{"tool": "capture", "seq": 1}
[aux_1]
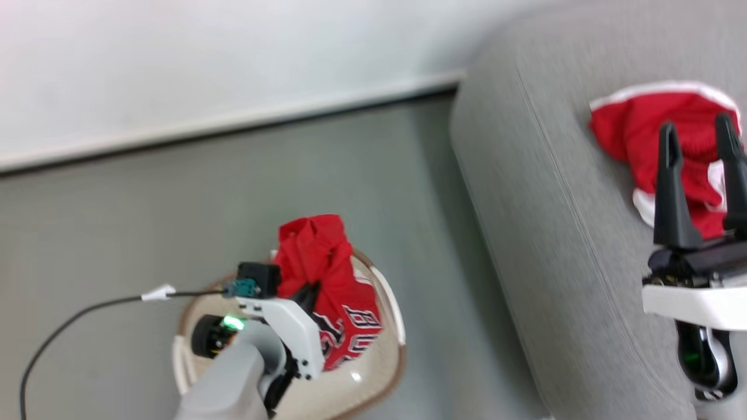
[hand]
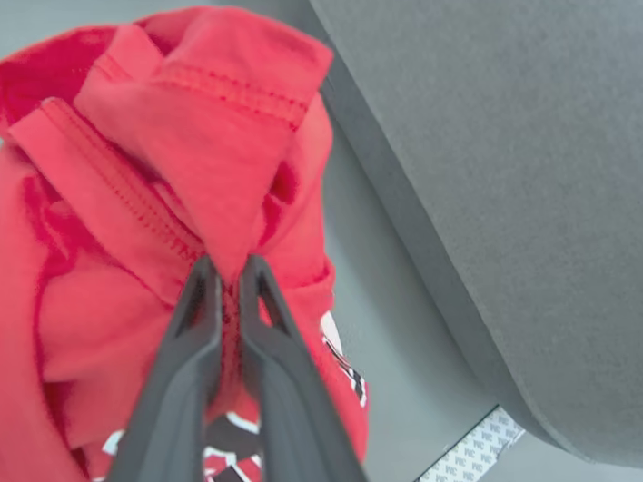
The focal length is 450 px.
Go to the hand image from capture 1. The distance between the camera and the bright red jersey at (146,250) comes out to 4 in.
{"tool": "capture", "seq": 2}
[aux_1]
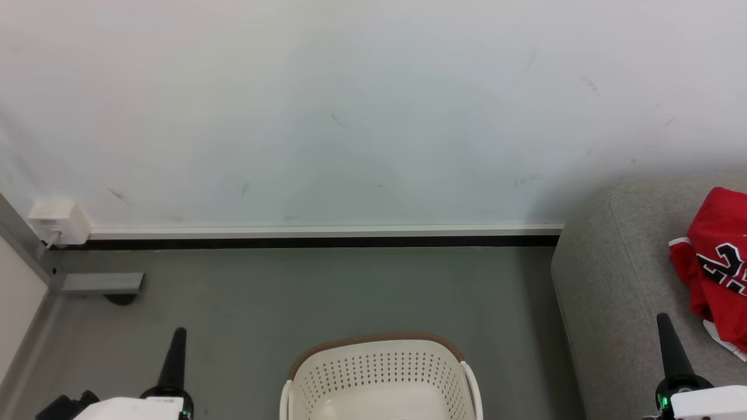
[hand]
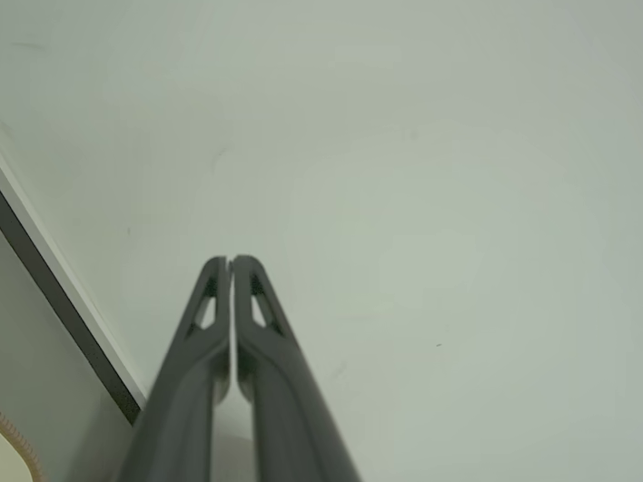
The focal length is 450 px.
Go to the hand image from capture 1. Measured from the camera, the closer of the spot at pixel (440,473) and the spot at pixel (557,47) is the spot at pixel (557,47).
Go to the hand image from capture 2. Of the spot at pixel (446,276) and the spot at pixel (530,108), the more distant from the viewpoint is the spot at pixel (446,276).
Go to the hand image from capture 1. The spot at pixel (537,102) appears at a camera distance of 12 in.
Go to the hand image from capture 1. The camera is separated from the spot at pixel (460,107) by 14 in.
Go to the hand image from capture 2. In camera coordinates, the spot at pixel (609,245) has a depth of 27 in.
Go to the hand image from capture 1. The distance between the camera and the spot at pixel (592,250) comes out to 13 in.
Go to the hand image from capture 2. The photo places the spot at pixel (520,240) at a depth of 26 in.
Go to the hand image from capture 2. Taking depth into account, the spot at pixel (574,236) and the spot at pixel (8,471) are 29 in apart.
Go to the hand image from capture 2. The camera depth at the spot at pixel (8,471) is 16 in.
